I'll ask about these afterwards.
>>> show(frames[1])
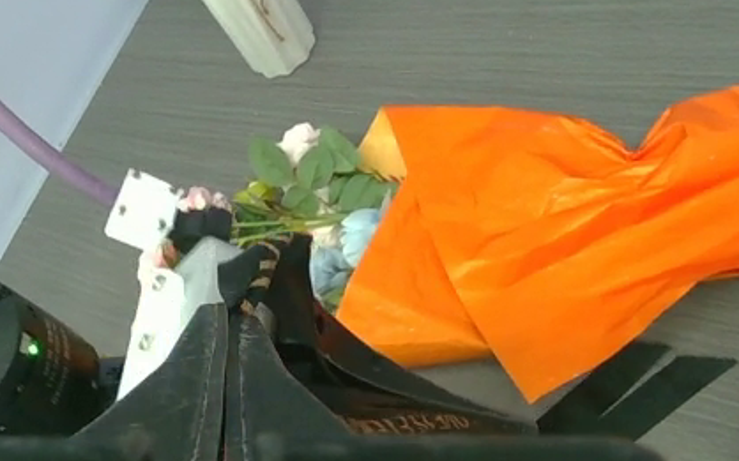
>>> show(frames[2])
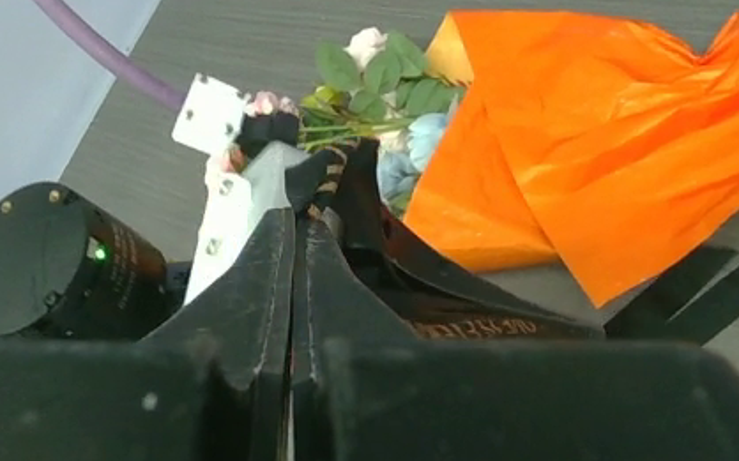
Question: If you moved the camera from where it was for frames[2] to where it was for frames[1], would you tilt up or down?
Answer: up

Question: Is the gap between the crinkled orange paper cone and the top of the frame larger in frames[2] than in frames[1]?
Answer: no

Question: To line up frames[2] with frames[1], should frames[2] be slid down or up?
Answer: down

